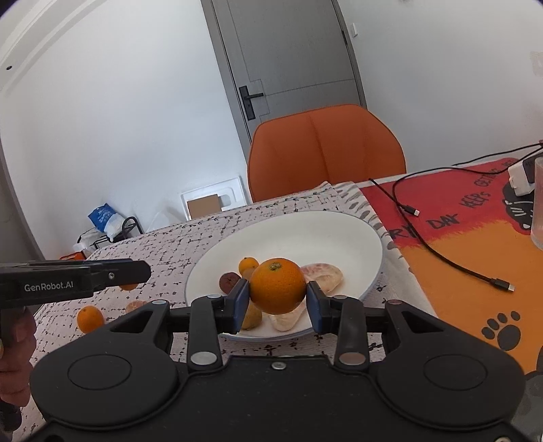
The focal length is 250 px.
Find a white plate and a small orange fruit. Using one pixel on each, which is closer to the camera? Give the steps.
White plate: at (340, 240), depth ≈ 29.0 cm
Small orange fruit: at (278, 281), depth ≈ 13.0 cm
Comparison: 13.0 < 29.0
Answer: small orange fruit
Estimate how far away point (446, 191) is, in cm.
37.6
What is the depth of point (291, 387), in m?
0.048
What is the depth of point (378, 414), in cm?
3.7
